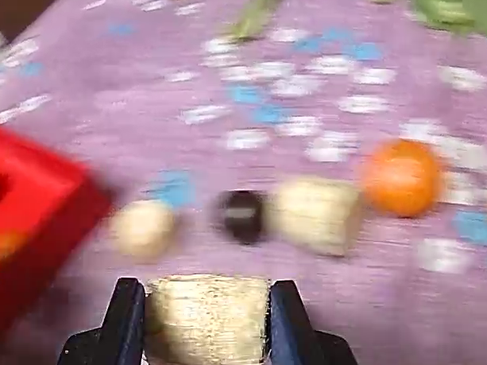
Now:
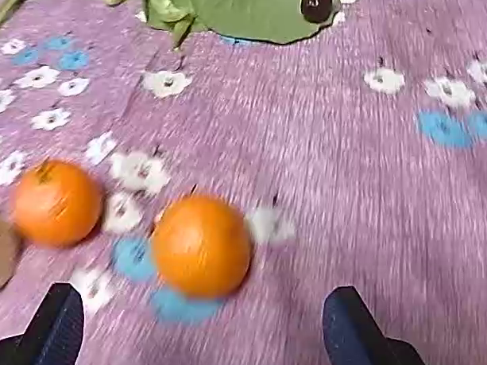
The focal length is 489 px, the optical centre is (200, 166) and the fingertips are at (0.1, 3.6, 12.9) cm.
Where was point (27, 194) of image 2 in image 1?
[386, 168]
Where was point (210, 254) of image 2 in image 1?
out of view
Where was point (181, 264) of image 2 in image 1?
out of view
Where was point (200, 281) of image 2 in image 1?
out of view
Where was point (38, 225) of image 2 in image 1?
[399, 196]
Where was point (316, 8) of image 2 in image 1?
out of view
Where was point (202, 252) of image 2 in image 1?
out of view
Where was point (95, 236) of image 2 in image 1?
[434, 208]
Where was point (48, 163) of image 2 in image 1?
[393, 142]
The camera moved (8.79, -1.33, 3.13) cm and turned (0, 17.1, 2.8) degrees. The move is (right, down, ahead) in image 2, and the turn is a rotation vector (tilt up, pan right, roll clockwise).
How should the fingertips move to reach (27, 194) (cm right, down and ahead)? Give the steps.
Match in image 1: (386, 168)
Lens distortion: too large to triangulate
Estimated depth ≈ 18.6 cm
Right of the camera ≈ -6.9 cm
Down from the camera ≈ 1.1 cm
From the fingertips = (right, down, depth) - fingertips = (-6.9, 1.1, 18.6) - (0.1, 3.6, 12.9) = (-7.0, -2.5, 5.7) cm
Between the fingers? no
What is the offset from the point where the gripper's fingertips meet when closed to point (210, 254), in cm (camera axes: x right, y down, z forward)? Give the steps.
Match in image 1: out of view, so can't triangulate
Estimated depth ≈ 15.5 cm
Right of the camera = (x - centre x) * depth / focal length = (210 - 200) * 15.5 / 489 = 0.3 cm
Down from the camera = (y - centre y) * depth / focal length = (254 - 166) * 15.5 / 489 = 2.8 cm
From the fingertips = (right, down, depth) - fingertips = (0.3, 2.8, 15.5) - (0.1, 3.6, 12.9) = (0.2, -0.8, 2.6) cm
Between the fingers? no
